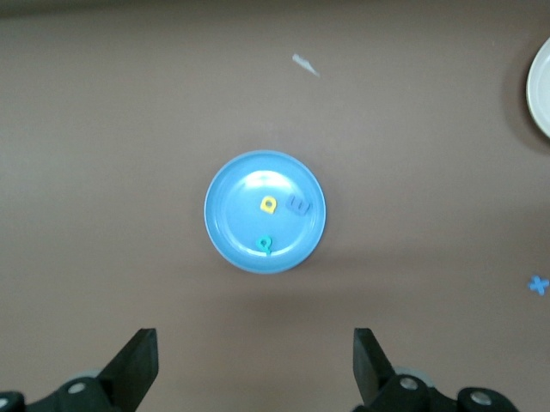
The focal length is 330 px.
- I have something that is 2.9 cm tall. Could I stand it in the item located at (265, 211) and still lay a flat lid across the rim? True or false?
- false
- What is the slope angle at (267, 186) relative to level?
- 1 deg
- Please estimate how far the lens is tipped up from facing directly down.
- 6 deg
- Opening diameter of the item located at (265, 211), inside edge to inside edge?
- 18.6 cm
